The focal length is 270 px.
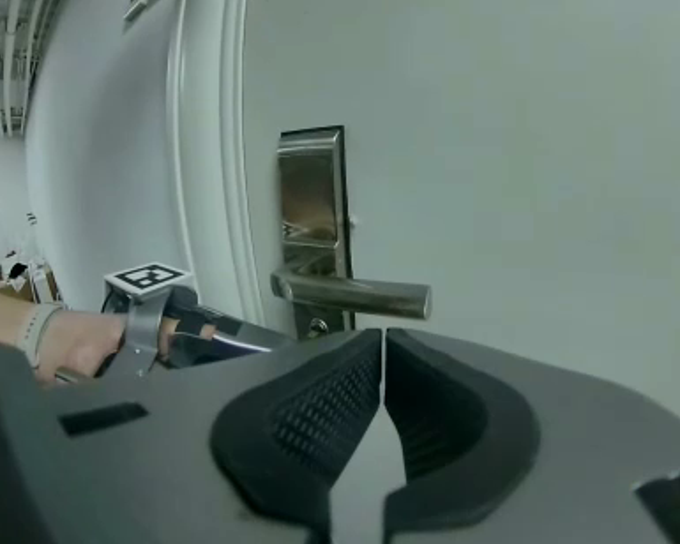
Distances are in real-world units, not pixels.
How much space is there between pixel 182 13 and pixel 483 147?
40.0cm

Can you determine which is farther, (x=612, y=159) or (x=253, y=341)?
(x=253, y=341)

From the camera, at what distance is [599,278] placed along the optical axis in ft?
0.491

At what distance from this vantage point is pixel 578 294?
163 mm

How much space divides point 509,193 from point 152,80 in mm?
520

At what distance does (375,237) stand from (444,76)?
14.7 centimetres

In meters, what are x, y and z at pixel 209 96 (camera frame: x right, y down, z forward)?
(-0.162, -0.193, 0.259)

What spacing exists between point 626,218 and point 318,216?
25.4 cm

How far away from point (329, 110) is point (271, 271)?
0.189m

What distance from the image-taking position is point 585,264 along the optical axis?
15.3cm

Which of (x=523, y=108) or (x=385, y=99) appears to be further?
(x=385, y=99)

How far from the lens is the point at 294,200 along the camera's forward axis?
9.79 inches

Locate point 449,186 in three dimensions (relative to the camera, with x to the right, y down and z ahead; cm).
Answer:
(8.4, -6.4, 18.6)

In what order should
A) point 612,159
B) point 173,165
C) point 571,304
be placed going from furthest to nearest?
point 173,165 → point 571,304 → point 612,159

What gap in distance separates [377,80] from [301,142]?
90 mm

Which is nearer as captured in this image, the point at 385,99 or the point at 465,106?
the point at 465,106

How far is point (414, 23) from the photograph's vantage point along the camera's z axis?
0.481ft

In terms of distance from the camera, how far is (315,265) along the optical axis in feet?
0.854

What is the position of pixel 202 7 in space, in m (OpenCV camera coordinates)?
(-0.191, -0.305, 0.217)

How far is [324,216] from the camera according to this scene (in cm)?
23.8

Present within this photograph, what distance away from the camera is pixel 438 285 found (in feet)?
0.728

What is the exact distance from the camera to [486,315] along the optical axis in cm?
20.9

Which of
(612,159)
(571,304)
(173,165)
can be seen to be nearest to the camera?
(612,159)
